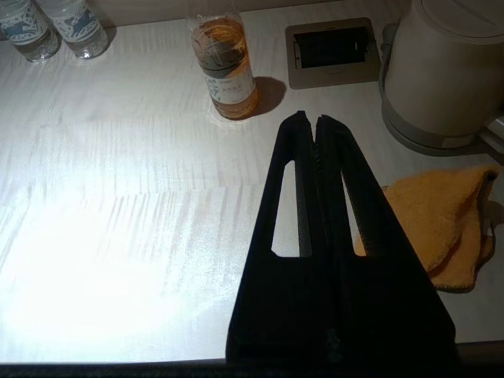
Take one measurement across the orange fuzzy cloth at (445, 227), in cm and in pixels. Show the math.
Actual span ≈ 12.5 cm
Edges: (440, 170), (451, 290)
Span in pixels = √((451 − 440)² + (290 − 170)²) = 121 px
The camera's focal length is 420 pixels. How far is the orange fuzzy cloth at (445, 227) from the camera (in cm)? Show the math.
Depth = focal length × actual span / span in pixels = 420 × 12.5 / 121 = 43.4 cm
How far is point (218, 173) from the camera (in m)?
0.553
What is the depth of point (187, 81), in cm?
64.7
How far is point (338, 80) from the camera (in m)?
0.614
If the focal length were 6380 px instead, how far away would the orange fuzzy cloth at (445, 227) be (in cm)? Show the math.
Depth = focal length × actual span / span in pixels = 6380 × 12.5 / 121 = 659.1 cm
